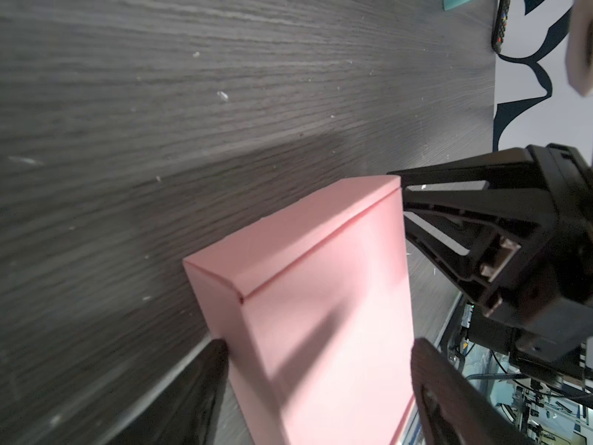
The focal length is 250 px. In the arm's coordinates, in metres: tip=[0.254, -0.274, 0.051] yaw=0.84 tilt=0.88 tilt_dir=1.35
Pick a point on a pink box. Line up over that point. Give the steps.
Pink box: at (301, 283)
Where the gripper would land: (314, 356)
Error right in the picture ≈ -0.007 m
Error up in the picture ≈ 0.029 m
Picture right, in the arm's axes = (cos(yaw), sin(yaw)) = (cos(0.84), sin(0.84)) = (0.667, 0.745)
Picture up, in the arm's axes = (-sin(yaw), cos(yaw)) = (-0.745, 0.667)
Move = error right · picture right + error up · picture up = -0.007 · (0.667, 0.745) + 0.029 · (-0.745, 0.667) = (-0.026, 0.014) m
Goal = tip + move = (0.254, -0.274) + (-0.026, 0.014) = (0.228, -0.260) m
Length of the move = √((-0.026)² + 0.014²) = 0.030 m
Lined up already (within 0.02 m)? 0.030 ≥ 0.02, so no
